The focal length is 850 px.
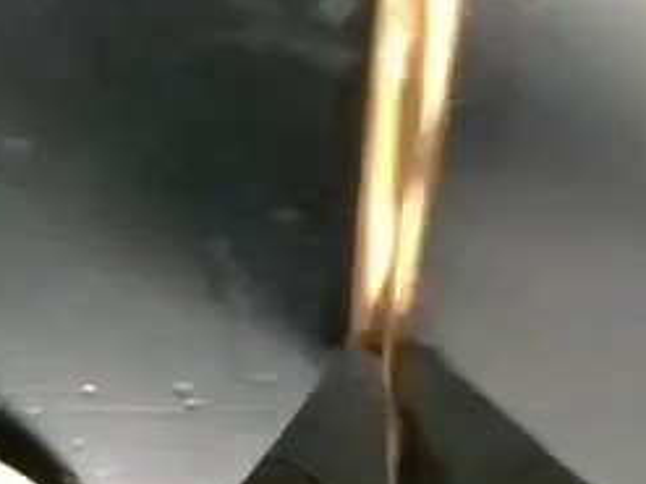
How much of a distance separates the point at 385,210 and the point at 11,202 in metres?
0.047

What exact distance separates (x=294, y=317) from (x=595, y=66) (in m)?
0.051

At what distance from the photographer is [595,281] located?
0.402 feet

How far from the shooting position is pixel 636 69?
0.363 feet

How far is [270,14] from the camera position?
10.0 cm

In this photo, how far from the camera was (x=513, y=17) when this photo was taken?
10.5 centimetres

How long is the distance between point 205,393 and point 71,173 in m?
0.037

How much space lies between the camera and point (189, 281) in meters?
0.112

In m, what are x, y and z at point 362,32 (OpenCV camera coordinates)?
(0.005, -0.025, 0.103)

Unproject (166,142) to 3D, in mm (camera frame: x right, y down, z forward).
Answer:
(-19, -12, 104)

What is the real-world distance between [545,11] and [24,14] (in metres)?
0.062

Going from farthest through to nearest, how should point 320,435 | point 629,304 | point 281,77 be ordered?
point 629,304 > point 281,77 > point 320,435

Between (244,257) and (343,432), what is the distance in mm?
38

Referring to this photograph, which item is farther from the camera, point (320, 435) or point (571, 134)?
point (571, 134)

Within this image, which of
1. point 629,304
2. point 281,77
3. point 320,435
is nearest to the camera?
point 320,435

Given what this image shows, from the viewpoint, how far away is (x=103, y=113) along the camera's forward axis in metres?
0.101

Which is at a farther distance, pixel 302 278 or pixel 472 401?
pixel 302 278

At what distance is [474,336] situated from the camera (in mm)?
123

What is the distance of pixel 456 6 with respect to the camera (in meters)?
0.101

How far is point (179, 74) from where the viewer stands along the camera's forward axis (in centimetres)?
10.1

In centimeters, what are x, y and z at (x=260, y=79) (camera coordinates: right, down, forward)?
(-0.8, -2.0, 10.3)

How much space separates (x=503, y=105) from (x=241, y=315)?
0.044m
